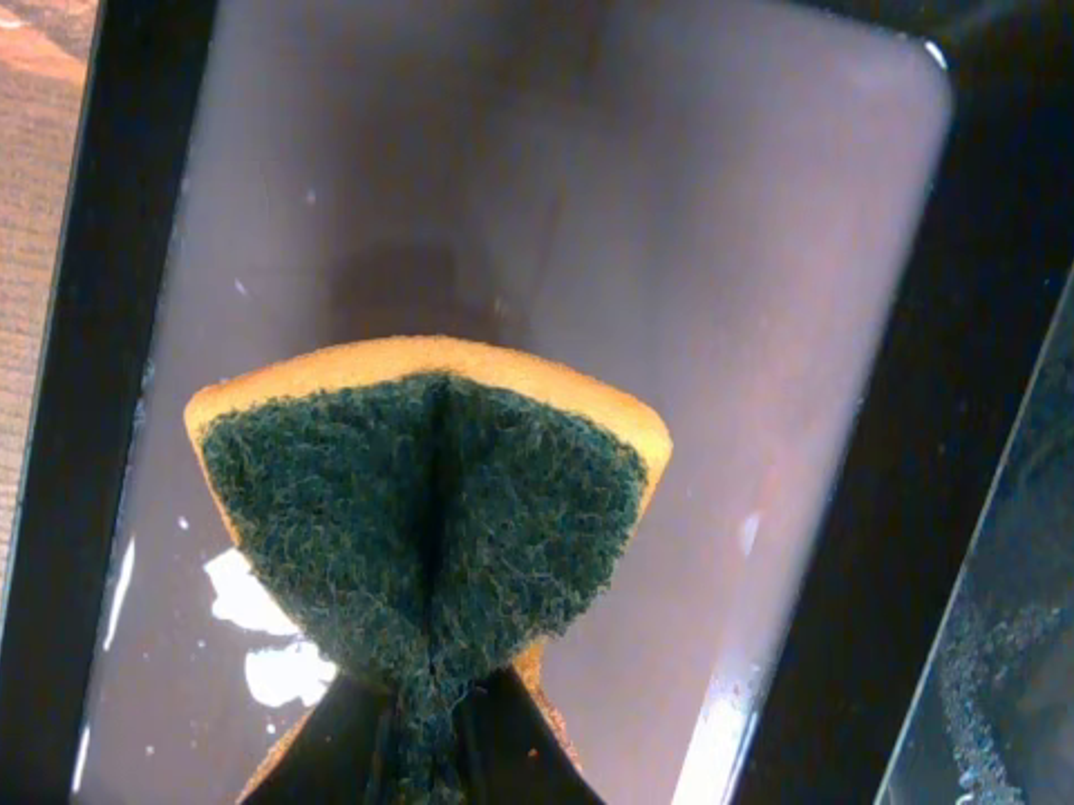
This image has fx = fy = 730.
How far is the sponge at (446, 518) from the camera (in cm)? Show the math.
True size ~ 4.8 cm
Edge pixels: (295, 618), (632, 398)
Size in pixels = sqrt((632 - 295)**2 + (618 - 398)**2) = 402 px
Depth = focal length * true size / size in pixels = 730 * 4.8 / 402 = 8.7 cm
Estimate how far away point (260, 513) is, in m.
0.086
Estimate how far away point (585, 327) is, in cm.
17.7
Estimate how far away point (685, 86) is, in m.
0.169
